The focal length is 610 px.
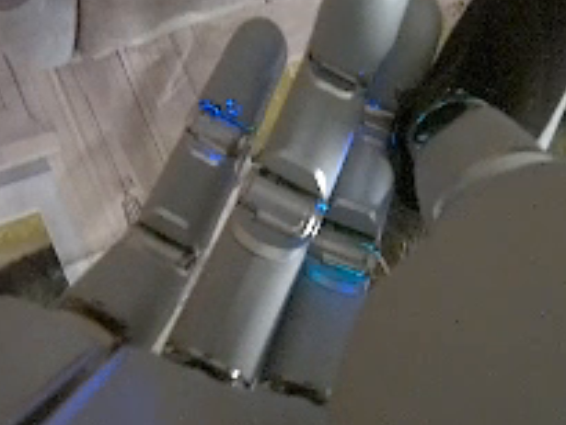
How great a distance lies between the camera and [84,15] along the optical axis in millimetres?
598

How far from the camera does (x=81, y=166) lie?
1.879 feet

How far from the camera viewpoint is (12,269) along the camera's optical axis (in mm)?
539

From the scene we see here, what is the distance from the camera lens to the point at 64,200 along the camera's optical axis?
1.847ft

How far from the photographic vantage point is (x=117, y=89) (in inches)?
23.41

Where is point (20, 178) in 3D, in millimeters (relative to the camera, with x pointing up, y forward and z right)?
(26, 556, -227)

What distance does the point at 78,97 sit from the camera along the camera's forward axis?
0.58 metres

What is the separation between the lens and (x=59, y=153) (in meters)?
0.57

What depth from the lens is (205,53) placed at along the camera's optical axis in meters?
0.61

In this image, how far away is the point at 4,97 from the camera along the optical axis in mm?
566
